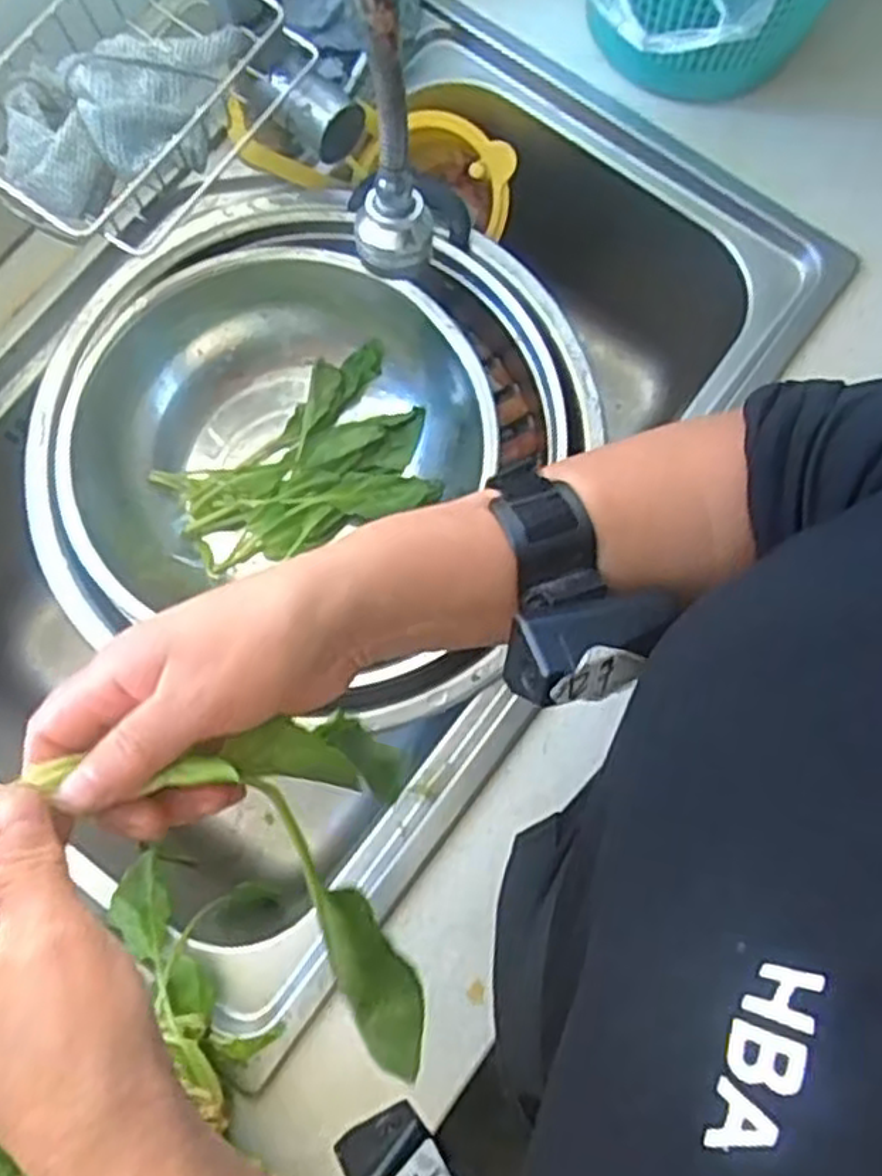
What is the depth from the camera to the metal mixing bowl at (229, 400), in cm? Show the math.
Edge pixels: (51, 518), (474, 349)
True size across the line of sight: about 32.4 cm
Size in the image = sqrt((474 - 51)^2 + (518 - 349)^2) = 456 px
Focal length: about 900 px
Distance = focal length * true size / size in the image = 900 * 32.4 / 456 = 63.9 cm
